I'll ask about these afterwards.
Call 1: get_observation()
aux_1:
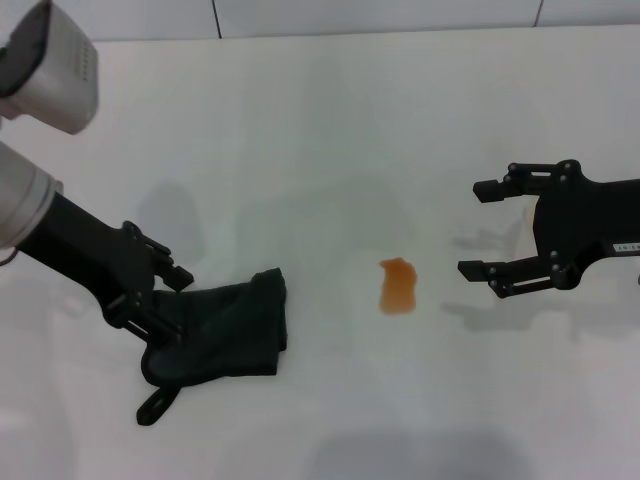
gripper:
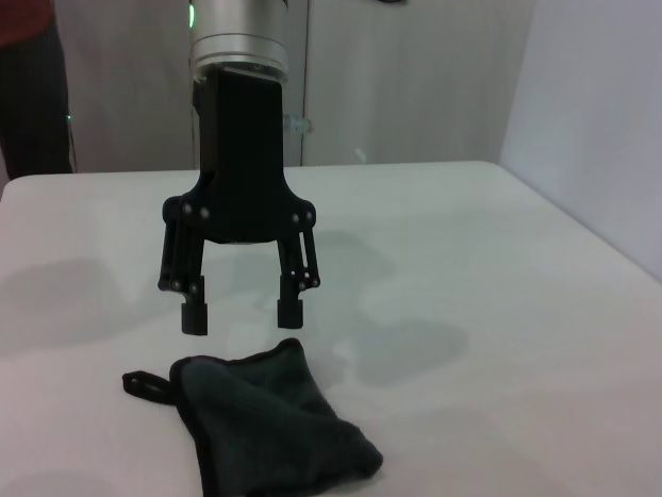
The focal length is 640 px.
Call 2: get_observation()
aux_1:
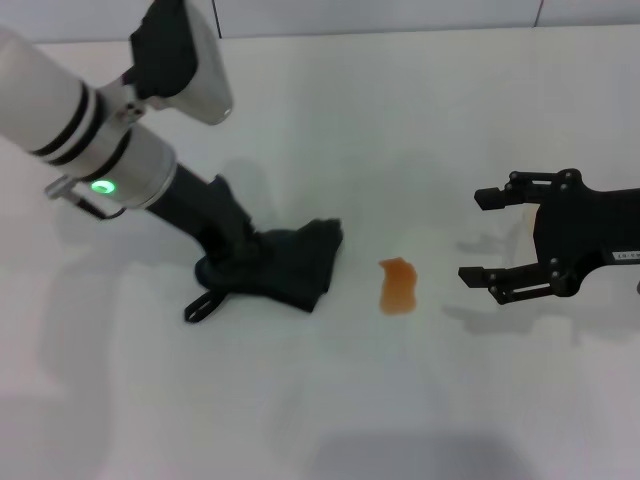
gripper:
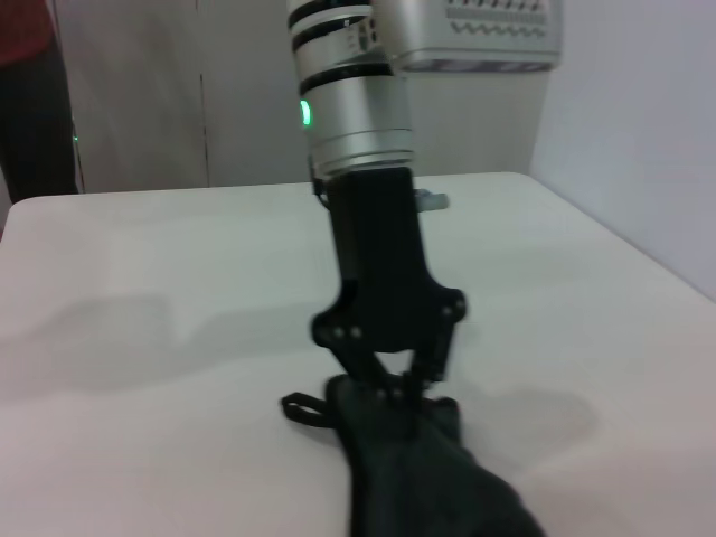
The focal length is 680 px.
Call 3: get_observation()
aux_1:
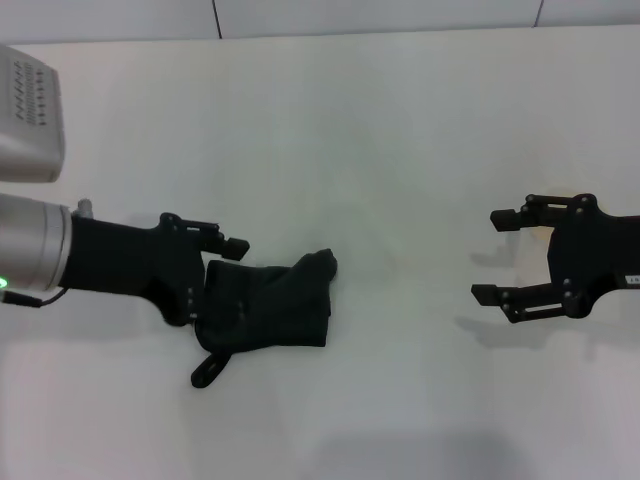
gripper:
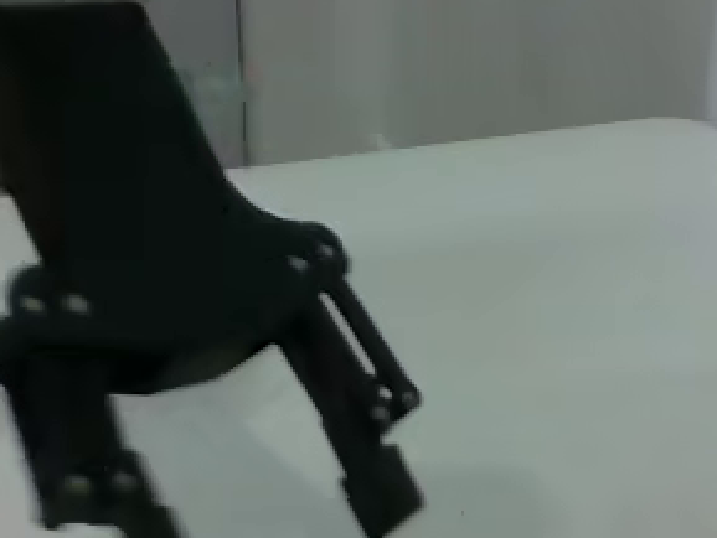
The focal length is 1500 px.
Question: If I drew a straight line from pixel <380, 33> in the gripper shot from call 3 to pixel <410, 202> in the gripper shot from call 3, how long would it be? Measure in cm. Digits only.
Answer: 94.7

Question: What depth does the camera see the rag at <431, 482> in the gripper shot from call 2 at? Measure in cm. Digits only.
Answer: 30.5

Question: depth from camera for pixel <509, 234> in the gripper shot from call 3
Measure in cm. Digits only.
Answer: 71.2

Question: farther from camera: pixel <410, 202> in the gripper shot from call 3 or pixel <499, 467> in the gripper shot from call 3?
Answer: pixel <410, 202> in the gripper shot from call 3

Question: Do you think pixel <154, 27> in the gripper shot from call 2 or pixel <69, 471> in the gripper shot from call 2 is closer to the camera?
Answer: pixel <69, 471> in the gripper shot from call 2

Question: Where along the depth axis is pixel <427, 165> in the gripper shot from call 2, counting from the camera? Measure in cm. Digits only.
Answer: 140.5

